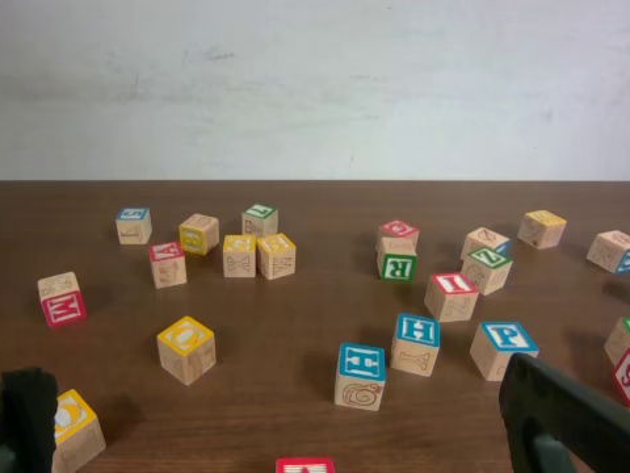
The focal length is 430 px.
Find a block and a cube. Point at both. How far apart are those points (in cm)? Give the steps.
Block: pixel (184, 340), depth ≈ 30.1 cm
Cube: pixel (360, 376), depth ≈ 27.4 cm
Gap across the image ≈ 11.9 cm
Depth gap = 30.1 - 27.4 = 2.7 cm
Straight-line distance = √(gap across the image² + depth gap²) = √(11.9² + 2.7²) = 12.2 cm
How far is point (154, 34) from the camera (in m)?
0.527
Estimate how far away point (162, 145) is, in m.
0.600
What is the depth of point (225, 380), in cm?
30.9
